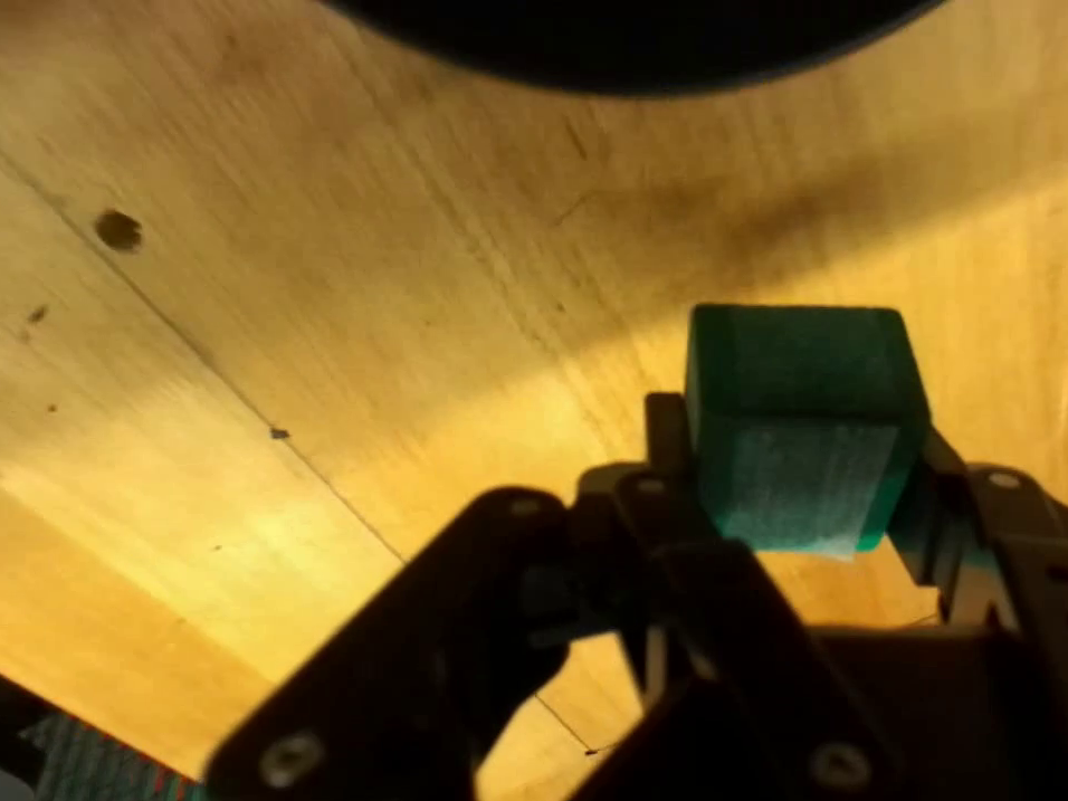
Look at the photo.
Width-wise, the block comes in at 4 centimetres.
The estimated depth of the block from the camera is 14 centimetres.
